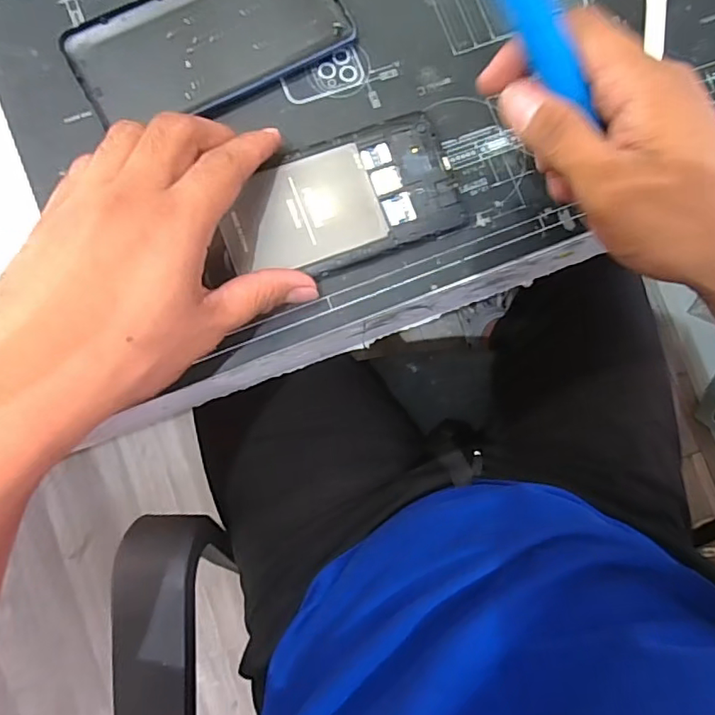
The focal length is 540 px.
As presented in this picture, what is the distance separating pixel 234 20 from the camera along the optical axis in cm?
31.2

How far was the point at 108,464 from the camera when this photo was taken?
3.649 ft

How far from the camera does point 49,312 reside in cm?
21.7

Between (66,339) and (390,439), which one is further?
(390,439)

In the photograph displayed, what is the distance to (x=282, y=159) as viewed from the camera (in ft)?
0.988

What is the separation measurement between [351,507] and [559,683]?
269 mm

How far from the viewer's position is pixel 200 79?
0.311 m

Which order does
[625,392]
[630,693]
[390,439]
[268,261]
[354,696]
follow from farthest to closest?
[390,439] → [625,392] → [268,261] → [354,696] → [630,693]

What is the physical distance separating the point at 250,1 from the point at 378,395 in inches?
15.09

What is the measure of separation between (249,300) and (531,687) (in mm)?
207

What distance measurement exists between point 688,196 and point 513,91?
3.41 inches

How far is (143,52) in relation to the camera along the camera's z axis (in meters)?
0.314

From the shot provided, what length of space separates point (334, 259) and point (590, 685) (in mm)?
227

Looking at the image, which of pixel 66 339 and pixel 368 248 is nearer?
pixel 66 339

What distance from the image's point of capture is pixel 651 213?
19.7cm

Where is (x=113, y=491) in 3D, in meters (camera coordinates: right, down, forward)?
(-0.445, 0.248, 1.107)

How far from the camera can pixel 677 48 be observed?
300 mm

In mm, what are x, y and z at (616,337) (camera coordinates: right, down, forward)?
(237, -19, 464)

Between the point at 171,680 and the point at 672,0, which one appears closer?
the point at 672,0

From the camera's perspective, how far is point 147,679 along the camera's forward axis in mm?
424

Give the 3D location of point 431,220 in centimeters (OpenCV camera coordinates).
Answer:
(4.4, -7.6, 29.4)

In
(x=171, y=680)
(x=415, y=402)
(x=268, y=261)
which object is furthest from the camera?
(x=415, y=402)

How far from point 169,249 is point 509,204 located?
0.184 m
